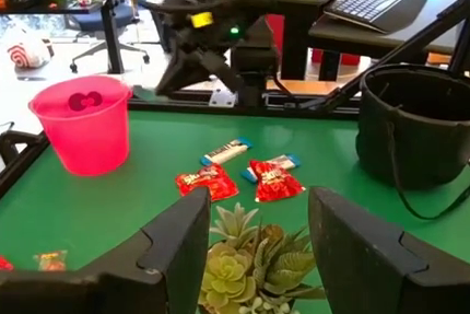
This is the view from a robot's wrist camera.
In the photo, does the black bucket near (416, 99) lie right or left of the shiny red candy packet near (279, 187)? Format: JSON
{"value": "right"}
Is the black bucket near (416, 99) too wide to grasp if the fingers open to 9 centimetres? Format: JSON
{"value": true}
With the shiny red candy packet as the fixed target, is the black bucket near (416, 99) moved down or up in the image? Format: JSON
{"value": "down"}
